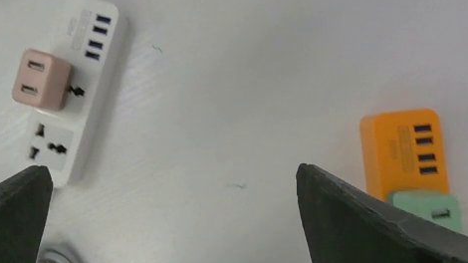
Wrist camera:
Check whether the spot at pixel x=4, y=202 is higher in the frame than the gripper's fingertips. No.
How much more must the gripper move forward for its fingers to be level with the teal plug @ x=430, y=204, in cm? 5.1 centimeters.
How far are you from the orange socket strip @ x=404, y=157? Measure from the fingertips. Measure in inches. 9.5 inches.
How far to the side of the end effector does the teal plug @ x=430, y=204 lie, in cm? Right: 16.4 centimeters.
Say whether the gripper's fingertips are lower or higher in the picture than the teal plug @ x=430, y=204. Higher.
